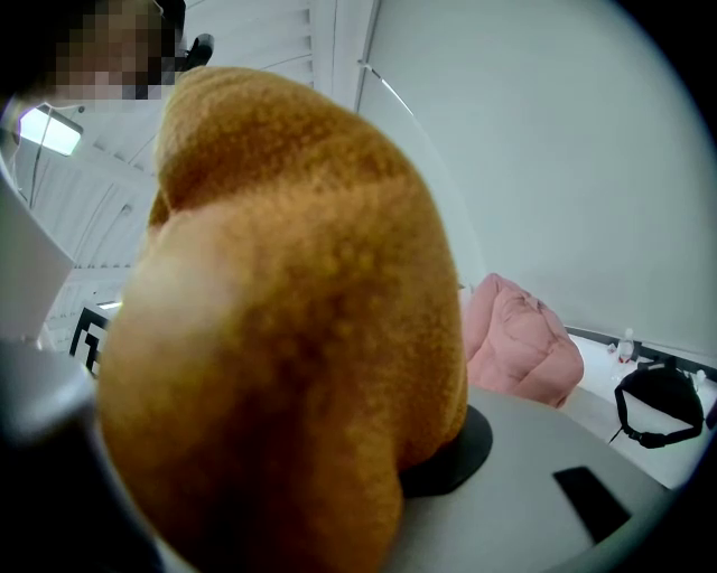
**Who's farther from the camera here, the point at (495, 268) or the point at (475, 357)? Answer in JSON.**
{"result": "point at (495, 268)"}

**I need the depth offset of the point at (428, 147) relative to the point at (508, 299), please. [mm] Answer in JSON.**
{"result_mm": 385}

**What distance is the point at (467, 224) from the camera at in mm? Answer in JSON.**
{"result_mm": 889}

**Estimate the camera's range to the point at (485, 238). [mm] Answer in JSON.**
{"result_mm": 806}

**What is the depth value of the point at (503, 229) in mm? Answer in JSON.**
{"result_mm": 669}

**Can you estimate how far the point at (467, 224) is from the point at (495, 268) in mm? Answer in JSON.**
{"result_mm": 309}

